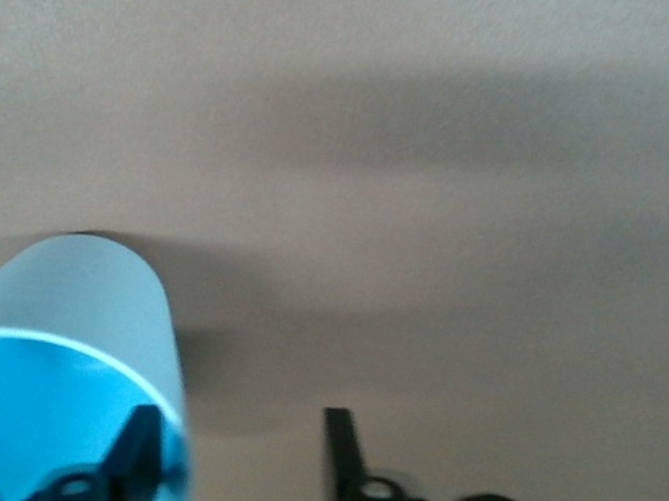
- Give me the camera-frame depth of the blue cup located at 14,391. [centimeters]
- 18.5cm from the camera.
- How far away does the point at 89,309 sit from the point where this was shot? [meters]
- Estimated at 0.134m.
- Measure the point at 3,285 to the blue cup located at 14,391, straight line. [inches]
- That's roughly 2.5in.
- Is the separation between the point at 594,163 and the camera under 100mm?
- Nope
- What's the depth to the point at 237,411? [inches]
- Close to 8.9in.
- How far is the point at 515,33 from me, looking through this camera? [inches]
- Maybe 7.6in.
